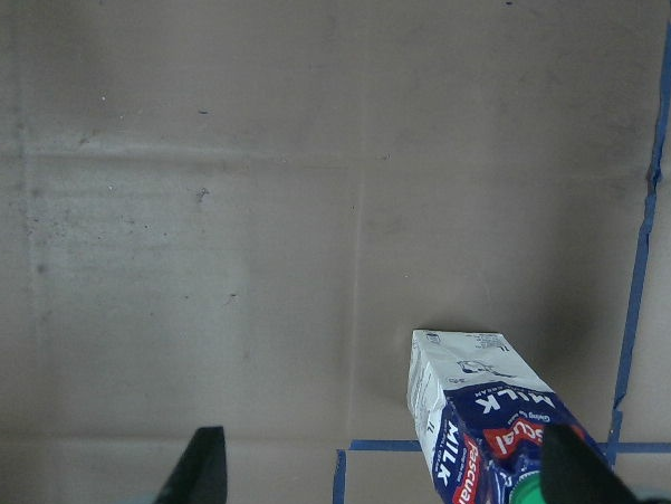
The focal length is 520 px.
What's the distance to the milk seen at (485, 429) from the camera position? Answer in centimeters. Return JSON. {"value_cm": 27.4}
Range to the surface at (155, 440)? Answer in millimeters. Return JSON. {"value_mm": 436}
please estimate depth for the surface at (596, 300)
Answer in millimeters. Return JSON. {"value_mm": 422}
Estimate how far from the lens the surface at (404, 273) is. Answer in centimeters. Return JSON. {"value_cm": 41.3}
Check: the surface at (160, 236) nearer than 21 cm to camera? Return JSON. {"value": false}
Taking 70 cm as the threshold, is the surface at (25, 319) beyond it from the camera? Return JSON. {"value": false}
